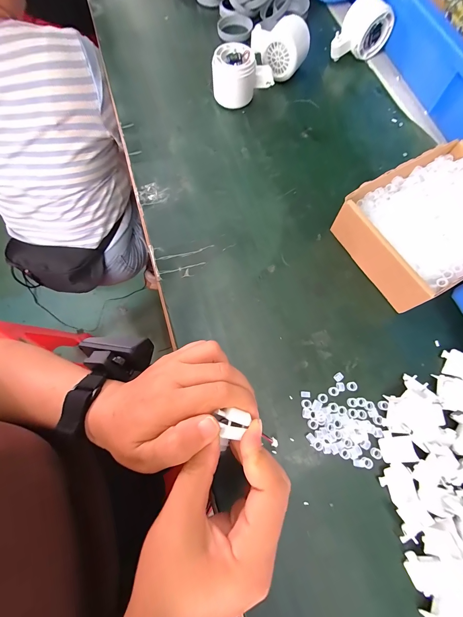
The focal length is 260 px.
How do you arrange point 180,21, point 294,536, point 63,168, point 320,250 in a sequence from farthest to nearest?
point 63,168
point 180,21
point 320,250
point 294,536

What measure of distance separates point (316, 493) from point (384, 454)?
0.073 m

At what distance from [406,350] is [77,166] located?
2.319ft

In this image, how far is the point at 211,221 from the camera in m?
0.322

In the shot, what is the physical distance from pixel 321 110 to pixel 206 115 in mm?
174

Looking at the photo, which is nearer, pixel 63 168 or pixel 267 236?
pixel 267 236

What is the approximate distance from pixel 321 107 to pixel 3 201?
0.713 m

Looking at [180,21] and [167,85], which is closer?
[167,85]

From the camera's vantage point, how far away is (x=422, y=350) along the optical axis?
27.5 centimetres

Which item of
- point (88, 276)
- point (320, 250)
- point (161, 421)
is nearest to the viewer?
point (161, 421)

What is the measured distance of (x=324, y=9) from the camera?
1.538 ft

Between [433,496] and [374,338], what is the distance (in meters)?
0.144

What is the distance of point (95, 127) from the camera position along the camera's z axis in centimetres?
55.3

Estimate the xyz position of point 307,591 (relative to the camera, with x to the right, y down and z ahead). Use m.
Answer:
(0.063, 0.234, 0.213)

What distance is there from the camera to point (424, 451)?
9.30 inches

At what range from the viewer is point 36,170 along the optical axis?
54.9cm

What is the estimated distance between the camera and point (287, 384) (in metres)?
0.263

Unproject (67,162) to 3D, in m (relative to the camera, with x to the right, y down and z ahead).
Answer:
(-0.355, -0.316, 0.559)

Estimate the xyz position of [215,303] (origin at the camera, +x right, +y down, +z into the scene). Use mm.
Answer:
(-18, -6, 288)

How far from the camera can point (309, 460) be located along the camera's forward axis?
241mm

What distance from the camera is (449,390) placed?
9.98 inches

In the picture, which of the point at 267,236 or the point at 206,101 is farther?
the point at 206,101

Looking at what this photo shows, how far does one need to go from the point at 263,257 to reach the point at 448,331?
0.699 feet
